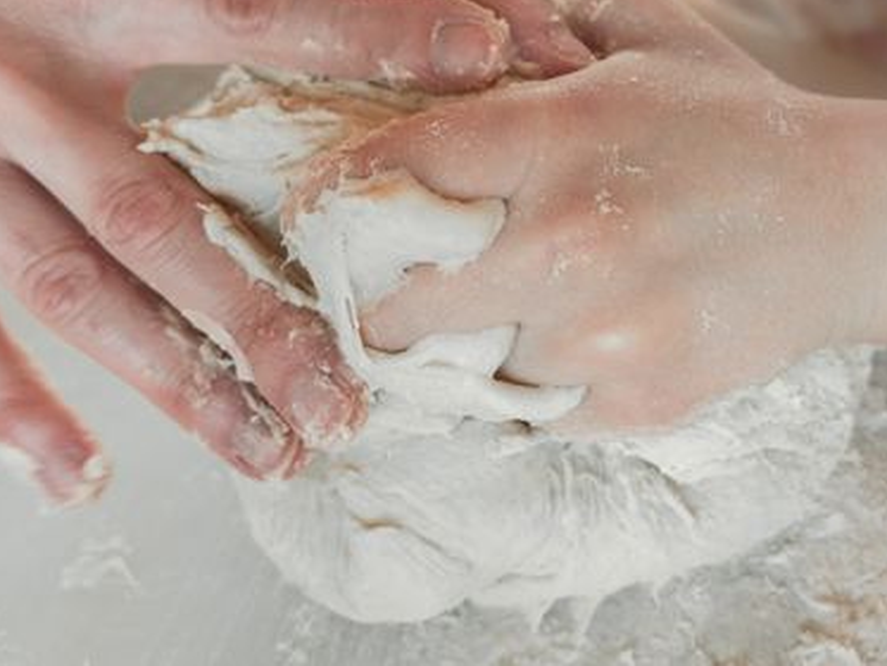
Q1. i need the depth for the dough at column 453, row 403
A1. 44.6 cm

